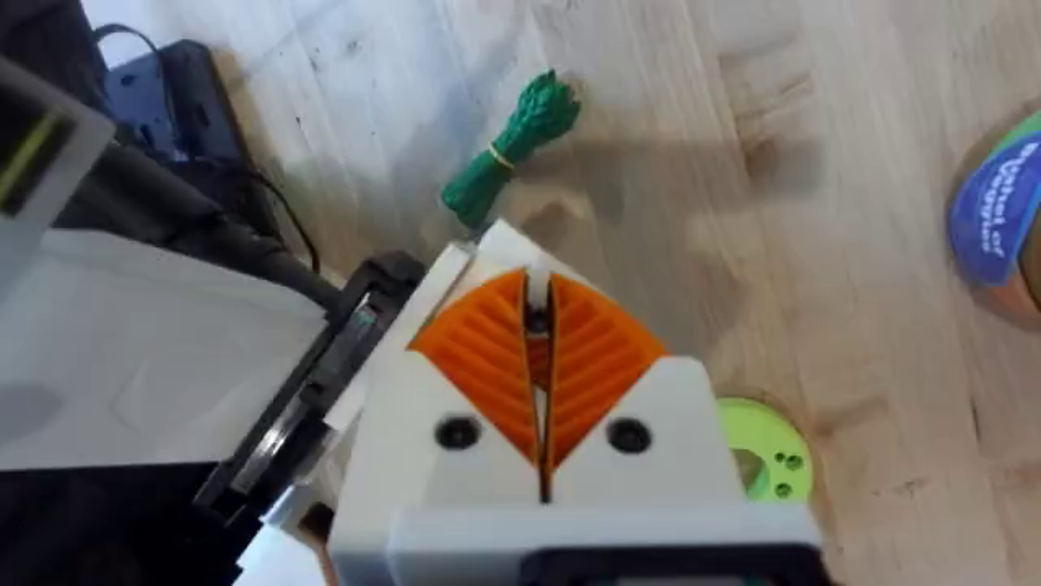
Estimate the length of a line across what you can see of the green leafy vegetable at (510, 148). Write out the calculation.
Actual span: about 9.8 cm
Edge pixels: (454, 212), (568, 85)
Span in the image = sqrt((568 - 454)^2 + (212 - 85)^2) = 171 px
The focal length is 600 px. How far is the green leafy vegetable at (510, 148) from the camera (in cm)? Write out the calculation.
Distance = focal length * actual span / span in the image = 600 * 9.8 / 171 = 34.4 cm
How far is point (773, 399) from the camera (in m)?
0.37
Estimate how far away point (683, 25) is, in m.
0.34
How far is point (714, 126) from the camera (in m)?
0.35
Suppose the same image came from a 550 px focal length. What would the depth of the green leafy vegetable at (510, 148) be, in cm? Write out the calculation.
Distance = focal length * actual span / span in the image = 550 * 9.8 / 171 = 31.5 cm
